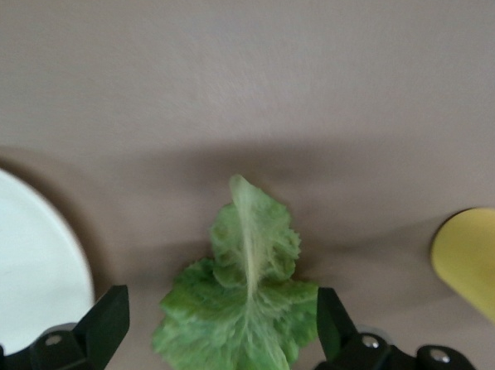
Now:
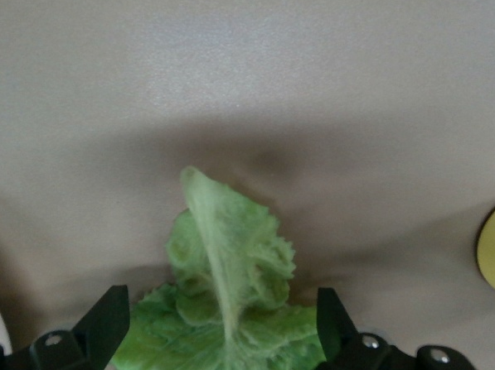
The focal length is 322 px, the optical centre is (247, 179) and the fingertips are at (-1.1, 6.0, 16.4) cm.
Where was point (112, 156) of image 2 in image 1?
[177, 164]
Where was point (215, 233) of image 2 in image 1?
[250, 221]
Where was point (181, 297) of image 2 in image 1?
[217, 267]
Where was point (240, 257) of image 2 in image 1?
[264, 239]
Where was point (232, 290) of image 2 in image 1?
[256, 262]
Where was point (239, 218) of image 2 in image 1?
[266, 212]
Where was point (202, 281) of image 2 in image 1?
[234, 256]
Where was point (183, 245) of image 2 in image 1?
[222, 229]
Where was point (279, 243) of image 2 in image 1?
[290, 233]
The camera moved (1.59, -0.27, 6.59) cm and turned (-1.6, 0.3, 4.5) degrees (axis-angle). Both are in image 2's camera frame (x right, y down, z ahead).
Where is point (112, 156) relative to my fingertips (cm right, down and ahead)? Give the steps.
Same point in image 1: (177, 164)
Lens distortion: small
With the camera's turn undone = (177, 164) rotated by (1.6, -0.3, -4.5) degrees = (174, 161)
Disparity in x = 174 - 112 = 62 px
Pixels from centre = 174 - 247 = -73 px
Depth = (focal length * move right - pixels from centre * move ahead) / disparity = (322 * 1.59 - (-73) * 6.59) / 62 = (511.98 - (-481.07)) / 62 = 993.05 / 62 = 16.0 cm
Right of the camera = (x - centre x) * depth / focal length = (112 - 247) * 16.0 / 322 = -6.7 cm
Down from the camera = (y - centre y) * depth / focal length = (156 - 179) * 16.0 / 322 = -1.1 cm
Offset = (right, down, depth) - fingertips = (-6.7, -1.1, 16.0) - (-1.1, 6.0, 16.4) = (-5.6, -7.1, -0.4) cm
Between the fingers? no
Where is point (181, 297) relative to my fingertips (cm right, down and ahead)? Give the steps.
Same point in image 1: (217, 267)
Lens distortion: small
With the camera's turn undone = (217, 267) rotated by (1.6, -0.3, -4.5) degrees = (222, 260)
Disparity in x = 222 - 181 = 41 px
Pixels from centre = 222 - 247 = -25 px
Depth = (focal length * move right - pixels from centre * move ahead) / disparity = (322 * 1.59 - (-25) * 6.59) / 41 = (511.98 - (-164.75)) / 41 = 676.73 / 41 = 16.5 cm
Right of the camera = (x - centre x) * depth / focal length = (181 - 247) * 16.5 / 322 = -3.4 cm
Down from the camera = (y - centre y) * depth / focal length = (297 - 179) * 16.5 / 322 = 6.0 cm
Offset = (right, down, depth) - fingertips = (-3.4, 6.0, 16.5) - (-1.1, 6.0, 16.4) = (-2.3, 0.0, 0.1) cm
Between the fingers? maybe
